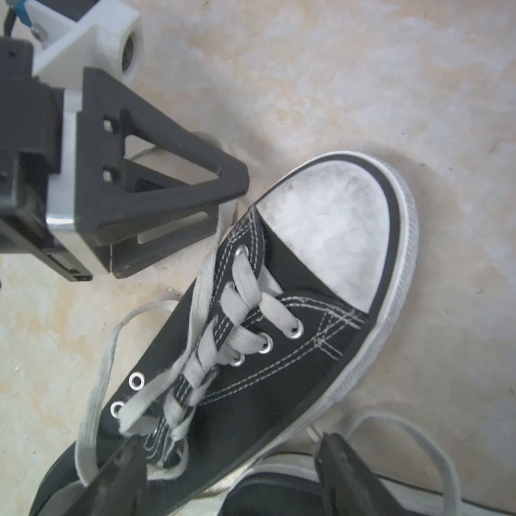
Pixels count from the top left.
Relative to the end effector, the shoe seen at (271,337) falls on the right.
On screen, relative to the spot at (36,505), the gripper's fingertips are higher.
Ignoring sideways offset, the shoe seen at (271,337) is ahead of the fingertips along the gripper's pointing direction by 1.6 inches.
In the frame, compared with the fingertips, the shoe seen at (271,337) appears higher.
